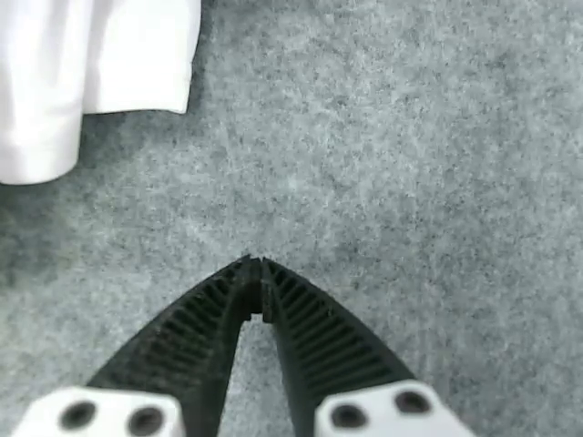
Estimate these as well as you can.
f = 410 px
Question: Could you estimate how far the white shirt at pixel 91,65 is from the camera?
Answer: Somewhere near 5.8 inches.

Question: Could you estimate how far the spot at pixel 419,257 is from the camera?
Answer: Somewhere near 6.2 inches.

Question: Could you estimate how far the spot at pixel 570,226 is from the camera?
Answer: Somewhere near 6.5 inches.

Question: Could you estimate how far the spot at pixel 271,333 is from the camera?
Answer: Somewhere near 5.9 inches.

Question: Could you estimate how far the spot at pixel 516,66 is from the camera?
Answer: Somewhere near 6.5 inches.

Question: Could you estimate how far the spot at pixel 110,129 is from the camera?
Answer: Somewhere near 5.9 inches.

